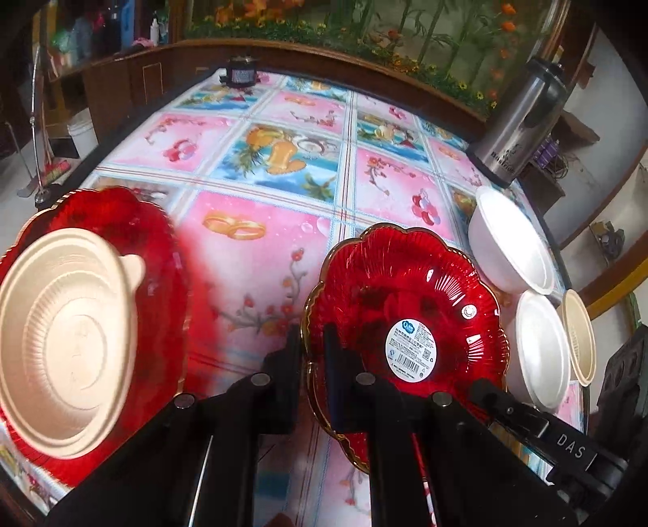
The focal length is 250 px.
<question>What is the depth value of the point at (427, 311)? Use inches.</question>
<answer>Approximately 6.4 in</answer>
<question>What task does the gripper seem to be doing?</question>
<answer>It seems to be handling dishes on a table, perhaps stacking or sorting bowls and plates.</answer>
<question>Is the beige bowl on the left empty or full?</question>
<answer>The beige bowl on the left is empty.</answer>
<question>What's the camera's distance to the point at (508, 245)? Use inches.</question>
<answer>Approximately 10.1 in</answer>
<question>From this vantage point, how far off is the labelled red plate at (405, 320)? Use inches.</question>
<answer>Approximately 6.1 in</answer>
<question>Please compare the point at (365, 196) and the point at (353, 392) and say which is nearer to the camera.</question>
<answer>The point at (353, 392)</answer>
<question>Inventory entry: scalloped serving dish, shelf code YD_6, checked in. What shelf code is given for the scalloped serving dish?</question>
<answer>The shelf code is YD_6.</answer>
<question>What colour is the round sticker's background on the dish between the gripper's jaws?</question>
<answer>The sticker is mostly white.</answer>
